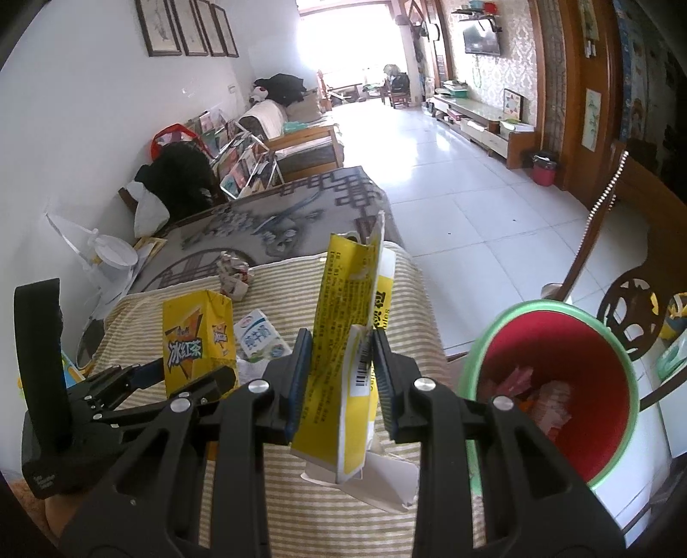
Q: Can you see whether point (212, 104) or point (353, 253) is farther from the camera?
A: point (212, 104)
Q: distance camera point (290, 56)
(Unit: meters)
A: 2.61
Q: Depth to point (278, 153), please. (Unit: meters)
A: 1.91
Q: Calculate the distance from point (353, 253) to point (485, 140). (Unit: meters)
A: 2.78
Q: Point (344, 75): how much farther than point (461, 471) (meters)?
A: 4.19
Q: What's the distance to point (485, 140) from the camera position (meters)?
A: 2.13
